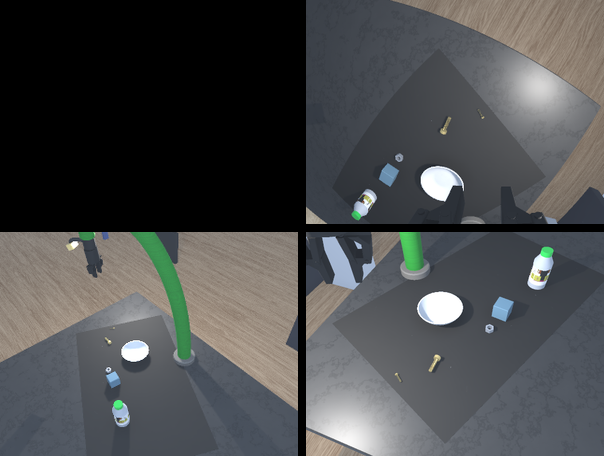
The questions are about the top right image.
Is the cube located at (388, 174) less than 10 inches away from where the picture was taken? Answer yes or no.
no
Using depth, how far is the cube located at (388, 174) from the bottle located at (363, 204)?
6.6 inches
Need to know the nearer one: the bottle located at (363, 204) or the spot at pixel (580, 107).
the spot at pixel (580, 107)
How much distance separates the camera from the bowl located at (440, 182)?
18.2 inches
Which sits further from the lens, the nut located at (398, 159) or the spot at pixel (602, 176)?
the spot at pixel (602, 176)
